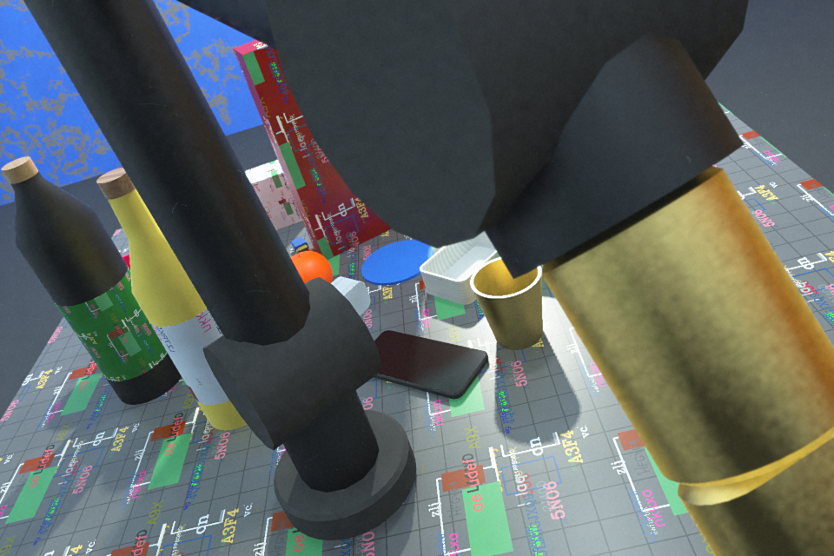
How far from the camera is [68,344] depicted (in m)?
1.04

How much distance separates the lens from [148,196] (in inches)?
20.17

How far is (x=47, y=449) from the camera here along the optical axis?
0.85 m

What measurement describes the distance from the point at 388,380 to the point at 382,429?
0.11 metres

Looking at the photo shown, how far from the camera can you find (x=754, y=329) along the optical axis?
18.6 cm

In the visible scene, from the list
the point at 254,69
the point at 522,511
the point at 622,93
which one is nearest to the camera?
the point at 622,93

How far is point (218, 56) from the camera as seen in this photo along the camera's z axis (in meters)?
3.50

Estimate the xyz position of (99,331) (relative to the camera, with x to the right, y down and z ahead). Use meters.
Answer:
(-0.362, 0.061, 0.811)

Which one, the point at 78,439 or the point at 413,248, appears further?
the point at 413,248

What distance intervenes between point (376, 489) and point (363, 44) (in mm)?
496

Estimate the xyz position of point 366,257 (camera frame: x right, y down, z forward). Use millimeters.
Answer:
(-73, -29, 1020)

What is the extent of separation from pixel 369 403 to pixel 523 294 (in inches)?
7.98

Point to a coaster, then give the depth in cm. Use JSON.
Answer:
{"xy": [396, 262], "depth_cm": 97.9}

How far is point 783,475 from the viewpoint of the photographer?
19.6cm

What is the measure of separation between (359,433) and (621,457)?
230 millimetres

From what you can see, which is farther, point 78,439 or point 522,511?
point 78,439

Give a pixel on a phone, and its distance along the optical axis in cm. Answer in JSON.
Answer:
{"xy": [428, 363], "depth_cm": 77.9}

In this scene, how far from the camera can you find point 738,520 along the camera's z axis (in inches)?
7.77

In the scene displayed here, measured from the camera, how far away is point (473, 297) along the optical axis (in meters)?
0.86
